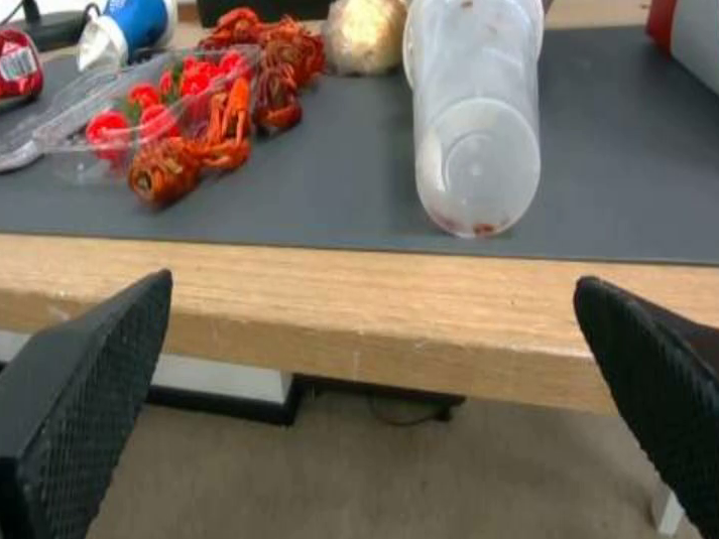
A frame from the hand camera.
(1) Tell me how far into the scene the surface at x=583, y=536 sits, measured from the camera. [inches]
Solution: 39.1 inches
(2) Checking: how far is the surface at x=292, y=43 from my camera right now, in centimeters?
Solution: 50.0 centimeters
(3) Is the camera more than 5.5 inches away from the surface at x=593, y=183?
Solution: yes
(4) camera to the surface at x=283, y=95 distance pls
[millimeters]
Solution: 402 millimeters
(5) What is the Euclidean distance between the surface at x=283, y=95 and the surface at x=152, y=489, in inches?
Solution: 37.5 inches
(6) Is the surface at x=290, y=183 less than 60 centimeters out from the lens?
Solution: yes
